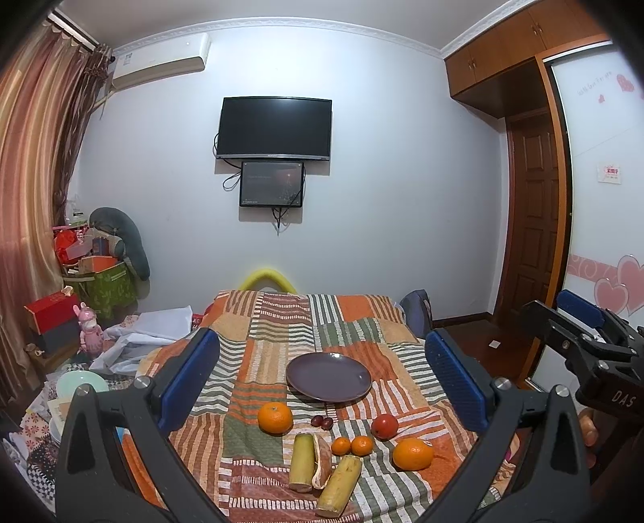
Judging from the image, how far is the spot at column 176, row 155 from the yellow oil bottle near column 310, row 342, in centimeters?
I can't see the yellow oil bottle here.
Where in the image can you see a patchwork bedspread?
column 282, row 322
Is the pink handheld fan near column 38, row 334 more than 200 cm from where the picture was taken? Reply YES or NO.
I can't spot any pink handheld fan.
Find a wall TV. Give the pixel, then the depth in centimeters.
column 275, row 128, 137.7 cm
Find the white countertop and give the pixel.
I don't see a white countertop.
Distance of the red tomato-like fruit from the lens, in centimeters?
Maybe 34.8 cm.
